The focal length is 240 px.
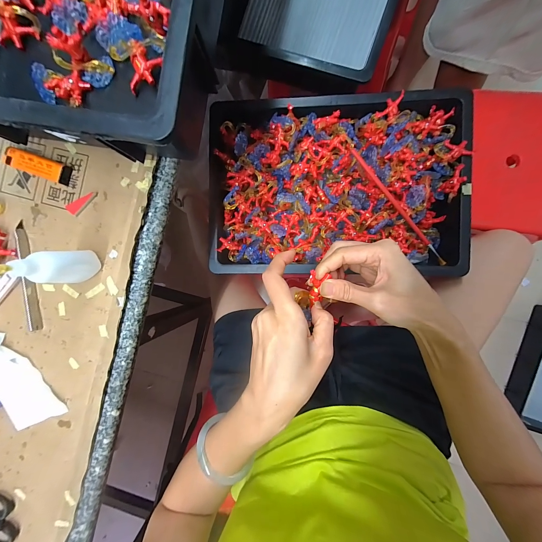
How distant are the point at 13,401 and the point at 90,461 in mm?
121

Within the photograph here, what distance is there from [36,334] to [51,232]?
0.428 ft

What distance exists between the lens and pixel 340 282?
0.766ft

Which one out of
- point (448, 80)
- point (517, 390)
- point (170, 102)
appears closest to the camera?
point (170, 102)

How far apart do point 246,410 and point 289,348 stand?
0.260 feet

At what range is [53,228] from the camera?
30.0cm

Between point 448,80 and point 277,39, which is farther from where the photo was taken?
point 448,80

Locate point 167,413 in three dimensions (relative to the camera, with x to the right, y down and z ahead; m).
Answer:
(-0.492, 0.679, 1.150)

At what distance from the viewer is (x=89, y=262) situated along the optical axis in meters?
0.275

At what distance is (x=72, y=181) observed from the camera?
29.5 cm

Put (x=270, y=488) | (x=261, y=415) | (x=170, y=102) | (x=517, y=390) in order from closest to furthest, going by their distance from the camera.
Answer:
(x=170, y=102) → (x=261, y=415) → (x=270, y=488) → (x=517, y=390)

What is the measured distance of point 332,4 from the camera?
0.510 meters

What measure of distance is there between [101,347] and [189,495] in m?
0.198

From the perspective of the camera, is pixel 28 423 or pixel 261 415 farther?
pixel 28 423

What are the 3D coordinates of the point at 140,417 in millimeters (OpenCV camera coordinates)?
(-589, 658, 1084)

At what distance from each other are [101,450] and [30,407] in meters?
0.102

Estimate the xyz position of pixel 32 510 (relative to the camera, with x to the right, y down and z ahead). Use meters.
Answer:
(-0.310, 0.312, 0.314)

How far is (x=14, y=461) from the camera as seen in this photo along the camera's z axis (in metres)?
0.312

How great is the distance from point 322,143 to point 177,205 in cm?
71.0

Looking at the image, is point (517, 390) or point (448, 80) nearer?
point (448, 80)

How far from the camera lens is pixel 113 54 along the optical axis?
25.8 centimetres

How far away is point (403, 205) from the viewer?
43.1cm

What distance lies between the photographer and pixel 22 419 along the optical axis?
11.74 inches
